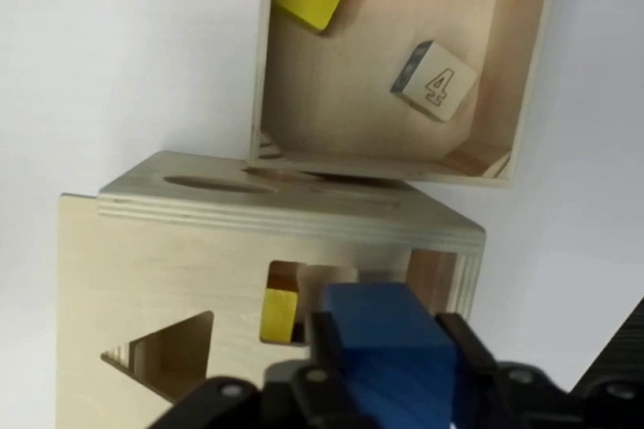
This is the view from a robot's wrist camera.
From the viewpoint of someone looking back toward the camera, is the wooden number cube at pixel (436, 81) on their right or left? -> Left
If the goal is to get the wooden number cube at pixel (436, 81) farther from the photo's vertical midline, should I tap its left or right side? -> Left
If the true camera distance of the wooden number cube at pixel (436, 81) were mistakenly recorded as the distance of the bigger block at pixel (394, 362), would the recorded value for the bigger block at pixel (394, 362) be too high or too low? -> Too high
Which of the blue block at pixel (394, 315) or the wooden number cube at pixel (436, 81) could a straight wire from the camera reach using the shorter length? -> The blue block
